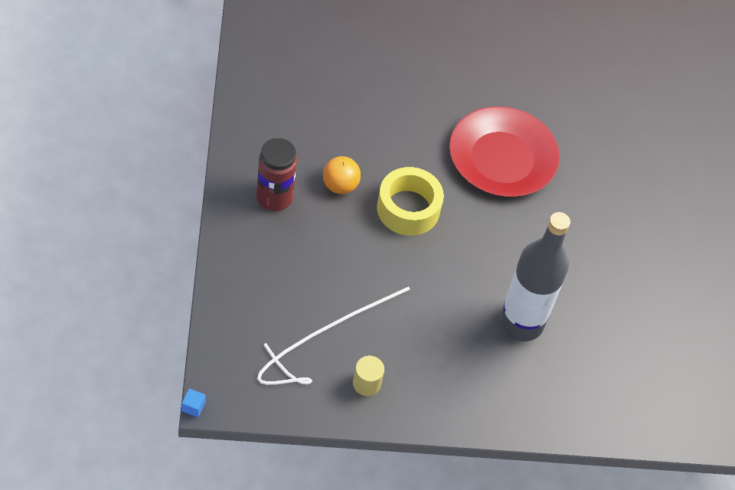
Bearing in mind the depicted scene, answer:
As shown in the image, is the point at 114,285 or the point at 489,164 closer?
the point at 489,164

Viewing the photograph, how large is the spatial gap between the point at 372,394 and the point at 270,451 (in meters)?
0.676

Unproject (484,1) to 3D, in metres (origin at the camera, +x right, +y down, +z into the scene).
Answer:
(0.221, -0.462, 2.845)

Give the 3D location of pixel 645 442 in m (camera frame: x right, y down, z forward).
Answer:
(0.439, 0.313, 2.374)

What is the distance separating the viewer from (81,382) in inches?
119.23

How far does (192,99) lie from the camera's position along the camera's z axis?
3.441m

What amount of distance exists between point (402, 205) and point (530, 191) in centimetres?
22.3

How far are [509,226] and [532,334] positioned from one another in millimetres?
225

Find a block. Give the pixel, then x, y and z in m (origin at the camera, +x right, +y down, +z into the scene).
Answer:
(193, 403), at (-0.267, 0.242, 2.301)

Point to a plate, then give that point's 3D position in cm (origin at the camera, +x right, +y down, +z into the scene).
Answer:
(504, 151), at (24.3, -16.6, 265.2)

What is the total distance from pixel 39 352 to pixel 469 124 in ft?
3.385

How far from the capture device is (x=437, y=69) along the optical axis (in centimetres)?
274.3

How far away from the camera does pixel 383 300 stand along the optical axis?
8.074ft

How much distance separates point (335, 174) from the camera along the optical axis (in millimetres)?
2527

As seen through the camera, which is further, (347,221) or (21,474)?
(21,474)

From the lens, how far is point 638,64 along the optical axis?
2798 millimetres

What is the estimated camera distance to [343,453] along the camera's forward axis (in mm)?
3003

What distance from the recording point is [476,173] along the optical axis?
2615 mm

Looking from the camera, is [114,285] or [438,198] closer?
[438,198]
